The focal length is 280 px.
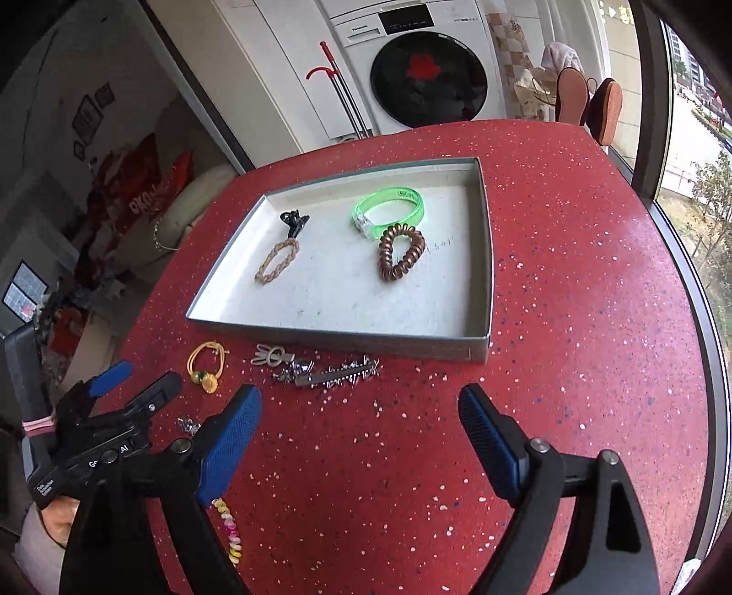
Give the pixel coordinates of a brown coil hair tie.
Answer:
(400, 251)

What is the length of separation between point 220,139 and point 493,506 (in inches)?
56.50

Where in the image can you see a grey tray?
(338, 337)

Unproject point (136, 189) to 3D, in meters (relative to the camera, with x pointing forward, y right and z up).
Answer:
(1.489, -1.696, 0.944)

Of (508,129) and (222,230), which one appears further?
(222,230)

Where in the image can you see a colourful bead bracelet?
(229, 531)

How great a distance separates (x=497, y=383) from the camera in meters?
0.162

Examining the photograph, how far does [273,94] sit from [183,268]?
0.865 m

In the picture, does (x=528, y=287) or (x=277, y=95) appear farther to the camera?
(x=277, y=95)

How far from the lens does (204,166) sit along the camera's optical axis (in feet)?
4.088

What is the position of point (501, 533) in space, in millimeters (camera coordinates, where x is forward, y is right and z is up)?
(109, 83, -128)

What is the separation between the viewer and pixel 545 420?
136 millimetres

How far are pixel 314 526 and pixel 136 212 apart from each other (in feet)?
7.528

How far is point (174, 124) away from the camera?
3.890 ft

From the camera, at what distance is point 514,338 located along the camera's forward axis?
6.81 inches

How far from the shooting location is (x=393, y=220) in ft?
0.912

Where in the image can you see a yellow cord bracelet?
(207, 364)

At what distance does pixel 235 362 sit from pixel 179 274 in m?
0.286

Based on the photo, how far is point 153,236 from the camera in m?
1.035

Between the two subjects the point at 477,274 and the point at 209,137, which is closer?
the point at 477,274

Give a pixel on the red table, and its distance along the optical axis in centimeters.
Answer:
(571, 293), 17.0 centimeters

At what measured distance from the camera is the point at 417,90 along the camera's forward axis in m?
0.902
